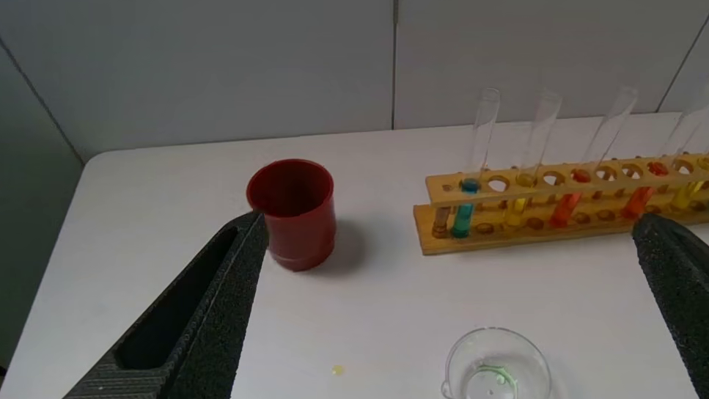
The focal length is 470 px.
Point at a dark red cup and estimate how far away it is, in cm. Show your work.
Location: (291, 185)
Endpoints: (277, 160), (321, 262)
Size in pixels = √((321 - 277)² + (262 - 160)²) = 111 px
Actual size ≈ 11.2 cm
Depth = focal length × actual size / size in pixels = 470 × 11.2 / 111 = 47.4 cm
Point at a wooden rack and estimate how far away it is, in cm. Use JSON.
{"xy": [708, 168], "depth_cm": 49.8}
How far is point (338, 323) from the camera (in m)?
0.452
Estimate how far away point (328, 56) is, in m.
0.554
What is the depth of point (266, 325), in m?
0.448
